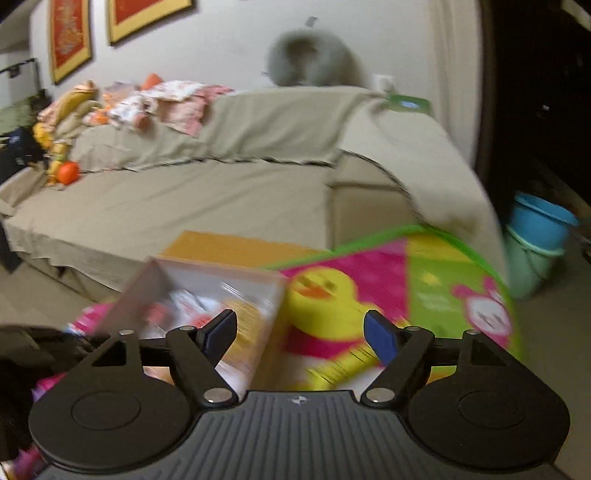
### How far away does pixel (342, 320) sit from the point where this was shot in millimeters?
328 millimeters.

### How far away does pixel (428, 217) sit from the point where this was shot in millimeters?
355 millimeters.

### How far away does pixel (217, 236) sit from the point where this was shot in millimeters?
505 millimeters.

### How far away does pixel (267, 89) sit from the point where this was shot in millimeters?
922 millimeters.

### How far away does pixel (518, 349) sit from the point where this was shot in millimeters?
261 millimeters.

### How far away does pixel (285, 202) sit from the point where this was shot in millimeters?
728 millimeters.

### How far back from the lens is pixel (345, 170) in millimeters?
401 millimeters.

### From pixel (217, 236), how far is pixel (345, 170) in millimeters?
264 millimeters.

